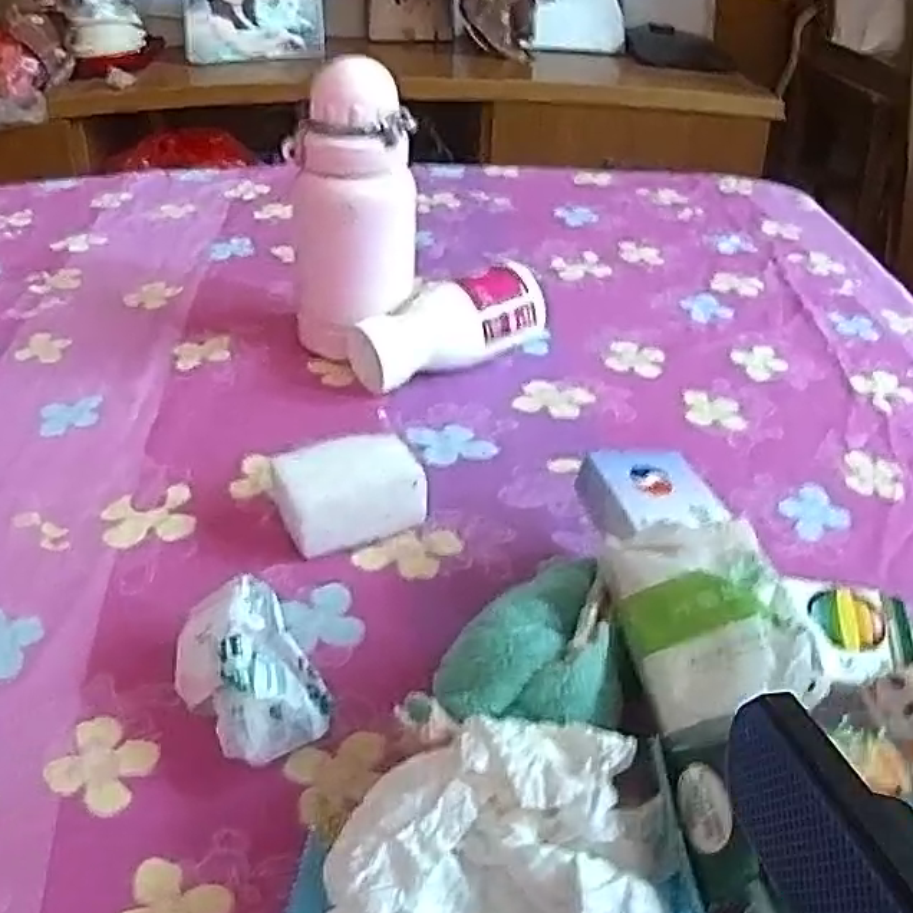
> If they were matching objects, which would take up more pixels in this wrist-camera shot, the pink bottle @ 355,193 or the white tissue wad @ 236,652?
the white tissue wad
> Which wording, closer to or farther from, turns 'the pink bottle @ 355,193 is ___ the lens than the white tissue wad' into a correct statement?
farther from
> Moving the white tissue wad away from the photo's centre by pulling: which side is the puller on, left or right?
left
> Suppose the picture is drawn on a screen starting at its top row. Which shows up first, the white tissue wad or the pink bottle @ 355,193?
the pink bottle
